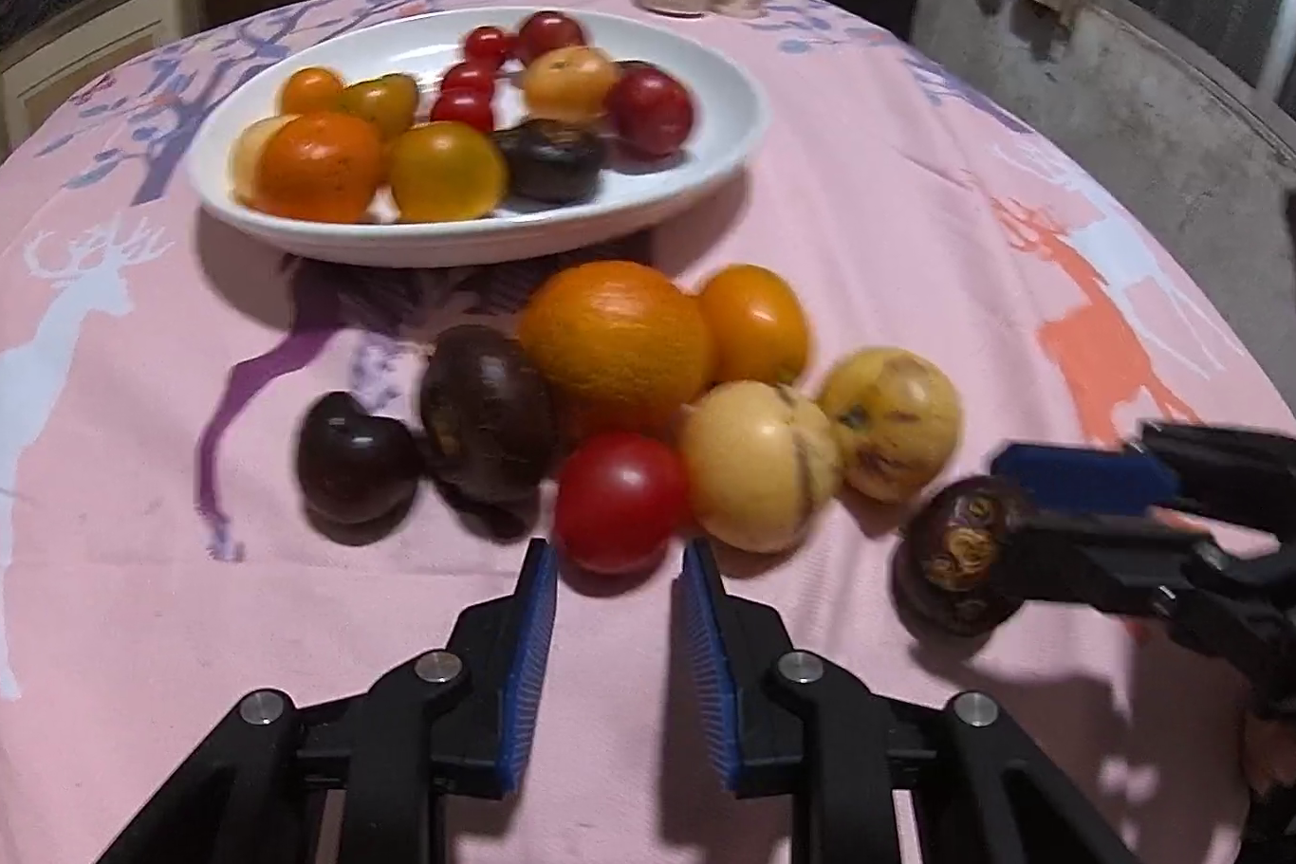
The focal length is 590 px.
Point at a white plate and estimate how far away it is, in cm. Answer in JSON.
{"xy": [416, 44], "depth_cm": 28.3}
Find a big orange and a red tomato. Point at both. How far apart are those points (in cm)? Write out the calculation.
Big orange: at (617, 340), depth: about 12.4 cm
Red tomato: at (622, 493), depth: about 11.8 cm
Offset across the image: about 3.2 cm
Depth offset = 12.4 - 11.8 = 0.6 cm
Distance = sqrt(offset across the image^2 + depth offset^2) = sqrt(3.2^2 + 0.6^2) = 3.3 cm
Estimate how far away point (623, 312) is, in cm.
12.6
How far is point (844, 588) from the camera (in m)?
0.131
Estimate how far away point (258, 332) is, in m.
0.167
